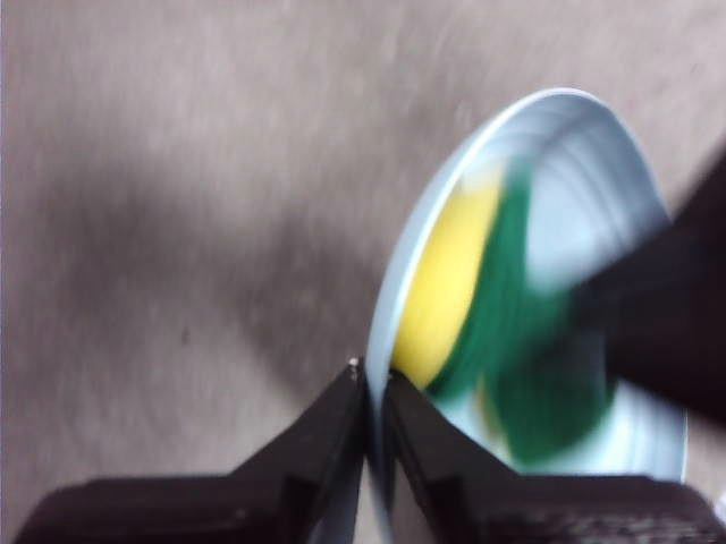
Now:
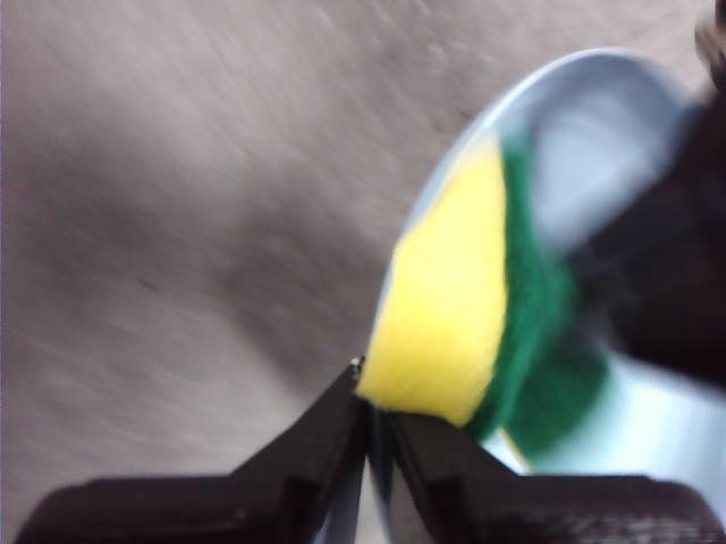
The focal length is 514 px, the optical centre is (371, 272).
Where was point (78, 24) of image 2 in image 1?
[108, 98]
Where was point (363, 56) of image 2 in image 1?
[370, 126]
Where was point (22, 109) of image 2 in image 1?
[53, 177]
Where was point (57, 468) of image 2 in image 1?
hidden
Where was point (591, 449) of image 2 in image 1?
hidden
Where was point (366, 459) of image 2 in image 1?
on the gripper
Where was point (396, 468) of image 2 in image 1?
on the gripper
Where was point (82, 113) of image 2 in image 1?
[109, 181]
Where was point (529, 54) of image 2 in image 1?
hidden
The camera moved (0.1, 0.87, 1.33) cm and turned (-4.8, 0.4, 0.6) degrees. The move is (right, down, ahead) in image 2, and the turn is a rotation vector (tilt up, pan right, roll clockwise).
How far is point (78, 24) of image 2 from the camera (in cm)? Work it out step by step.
Same point in image 1: (108, 98)
Lens distortion: small
With the camera's turn undone = (108, 98) rotated by (4.8, -0.4, -0.6) degrees = (93, 51)
Disparity in y = 51 - 24 = 27 px
Pixels from centre = 51 - 272 = -221 px
Depth = (focal length * move down - pixels from centre * move ahead) / disparity = (514 * 0.87 - (-221) * 1.33) / 27 = (447.18 - (-293.93)) / 27 = 741.11 / 27 = 27.4 cm
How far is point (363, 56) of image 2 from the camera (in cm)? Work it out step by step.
Same point in image 1: (370, 126)
Lens distortion: small
With the camera's turn undone = (370, 126) rotated by (4.8, -0.4, -0.6) degrees = (365, 78)
Disparity in y = 78 - 56 = 22 px
Pixels from centre = 78 - 272 = -194 px
Depth = (focal length * move down - pixels from centre * move ahead) / disparity = (514 * 0.87 - (-194) * 1.33) / 22 = (447.18 - (-258.02)) / 22 = 705.2 / 22 = 32.1 cm
